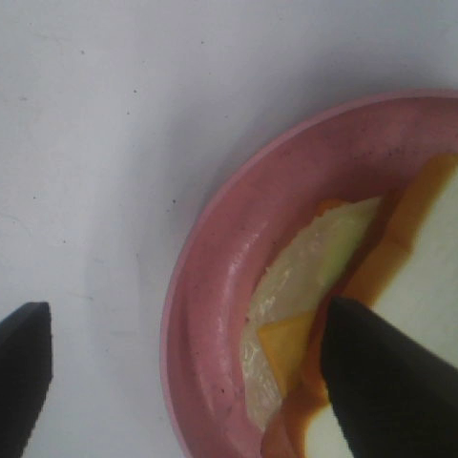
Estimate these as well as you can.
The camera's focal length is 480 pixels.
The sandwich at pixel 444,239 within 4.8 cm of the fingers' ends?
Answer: no
